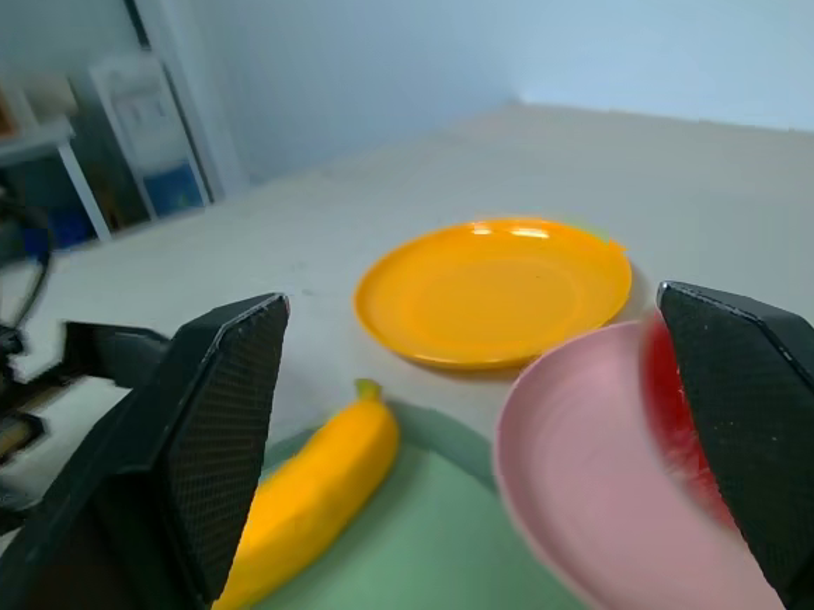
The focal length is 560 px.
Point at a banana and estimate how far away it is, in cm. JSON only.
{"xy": [299, 511], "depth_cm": 22.1}
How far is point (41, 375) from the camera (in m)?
0.261
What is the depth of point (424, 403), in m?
0.310
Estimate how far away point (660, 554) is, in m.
0.206
